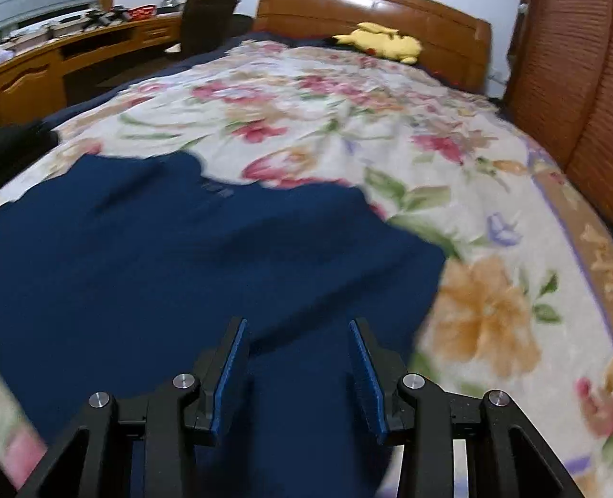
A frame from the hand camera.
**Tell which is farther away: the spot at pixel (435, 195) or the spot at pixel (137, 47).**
The spot at pixel (137, 47) is farther.

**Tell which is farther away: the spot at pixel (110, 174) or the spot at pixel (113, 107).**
The spot at pixel (113, 107) is farther.

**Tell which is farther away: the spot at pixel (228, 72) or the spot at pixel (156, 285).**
The spot at pixel (228, 72) is farther.

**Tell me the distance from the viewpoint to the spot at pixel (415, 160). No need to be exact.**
Its depth is about 16 inches.

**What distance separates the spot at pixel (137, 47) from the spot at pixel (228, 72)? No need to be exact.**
Close to 41 inches.

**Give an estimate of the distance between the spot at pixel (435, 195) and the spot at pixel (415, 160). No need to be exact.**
That's roughly 4 inches.

